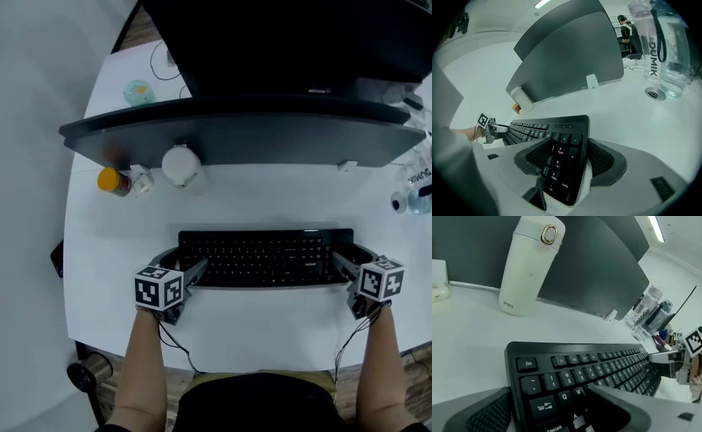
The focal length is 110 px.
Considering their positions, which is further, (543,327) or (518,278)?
(543,327)

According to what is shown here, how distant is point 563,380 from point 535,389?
3.0 centimetres

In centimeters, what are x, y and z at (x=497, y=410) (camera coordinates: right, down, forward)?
(-5.2, 6.8, 6.3)

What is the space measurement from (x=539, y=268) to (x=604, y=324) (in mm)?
345

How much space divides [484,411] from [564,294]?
304 millimetres

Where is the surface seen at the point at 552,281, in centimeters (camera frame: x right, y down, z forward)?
(-3.3, -10.6, 26.8)

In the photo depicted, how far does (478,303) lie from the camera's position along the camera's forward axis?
0.16 metres

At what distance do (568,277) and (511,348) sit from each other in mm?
237

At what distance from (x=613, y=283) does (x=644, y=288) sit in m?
0.23

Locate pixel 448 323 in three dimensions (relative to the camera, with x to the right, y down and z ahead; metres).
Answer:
(-0.158, -0.004, 0.100)

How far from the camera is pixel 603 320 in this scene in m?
0.47

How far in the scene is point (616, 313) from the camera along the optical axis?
0.50m

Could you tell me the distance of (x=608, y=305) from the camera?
1.446ft

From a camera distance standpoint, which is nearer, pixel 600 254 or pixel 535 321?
pixel 535 321

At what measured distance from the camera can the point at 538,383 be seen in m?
0.10

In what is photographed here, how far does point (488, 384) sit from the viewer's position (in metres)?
0.09

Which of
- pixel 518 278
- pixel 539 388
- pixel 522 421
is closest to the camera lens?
pixel 522 421

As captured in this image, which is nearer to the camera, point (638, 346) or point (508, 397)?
point (508, 397)

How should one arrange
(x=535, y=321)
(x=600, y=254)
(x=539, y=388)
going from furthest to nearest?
(x=600, y=254) > (x=535, y=321) > (x=539, y=388)

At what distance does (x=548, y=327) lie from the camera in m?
0.22

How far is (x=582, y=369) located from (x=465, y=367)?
0.436 ft

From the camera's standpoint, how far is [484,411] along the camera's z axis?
49mm

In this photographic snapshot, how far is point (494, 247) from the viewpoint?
0.16 metres
